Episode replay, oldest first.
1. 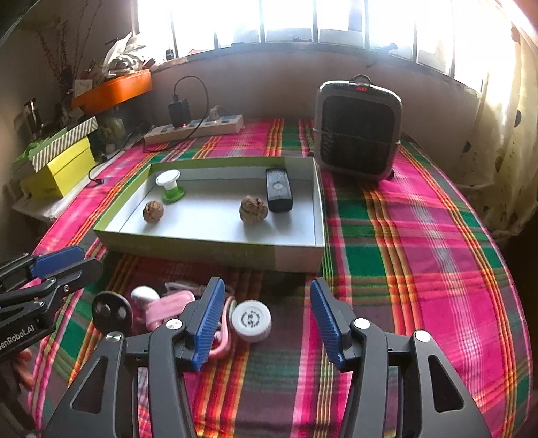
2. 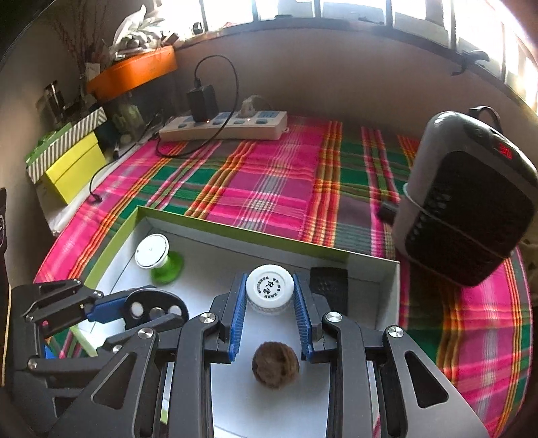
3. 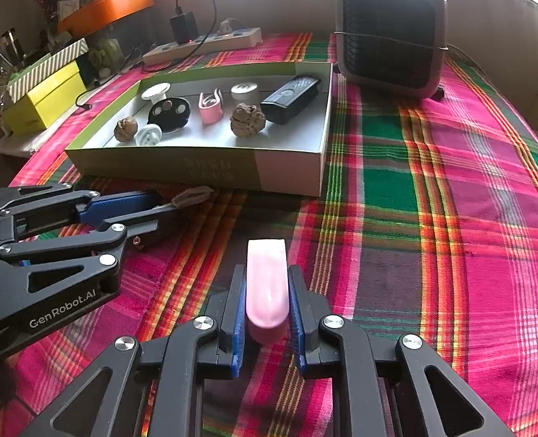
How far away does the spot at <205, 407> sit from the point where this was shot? Roughly 9.4 centimeters from the viewpoint.
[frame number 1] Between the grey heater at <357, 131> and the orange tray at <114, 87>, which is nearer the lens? Closer: the grey heater
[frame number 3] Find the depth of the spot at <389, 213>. Its depth is about 14.7 centimeters.
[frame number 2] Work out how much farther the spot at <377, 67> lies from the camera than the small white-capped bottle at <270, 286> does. It's 15.1 centimeters deeper.
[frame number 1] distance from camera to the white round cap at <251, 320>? Looks like 13.2 centimeters.
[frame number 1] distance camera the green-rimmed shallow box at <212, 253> The camera is 17.3 centimeters from the green-rimmed shallow box at <212, 253>.
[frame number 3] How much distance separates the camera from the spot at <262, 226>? Close to 15.3 centimeters.
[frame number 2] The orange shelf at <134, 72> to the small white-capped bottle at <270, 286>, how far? About 50.0 centimeters, straight-line.
